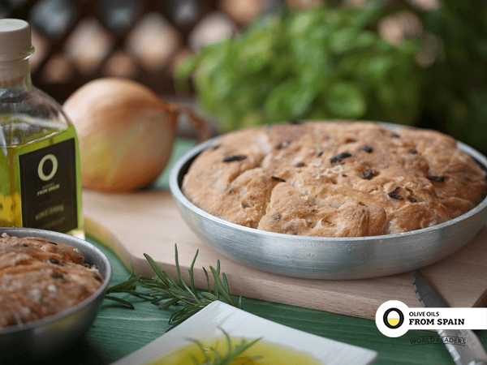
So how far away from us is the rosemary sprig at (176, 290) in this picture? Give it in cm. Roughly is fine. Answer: 52 centimetres
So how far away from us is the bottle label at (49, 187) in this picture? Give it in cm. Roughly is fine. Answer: 56 centimetres
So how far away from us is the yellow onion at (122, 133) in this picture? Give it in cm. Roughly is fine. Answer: 68 centimetres
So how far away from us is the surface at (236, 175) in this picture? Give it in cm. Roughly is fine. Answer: 58 centimetres
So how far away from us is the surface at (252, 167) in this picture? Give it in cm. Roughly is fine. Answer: 59 centimetres
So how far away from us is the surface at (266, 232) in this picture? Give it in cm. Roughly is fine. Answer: 51 centimetres
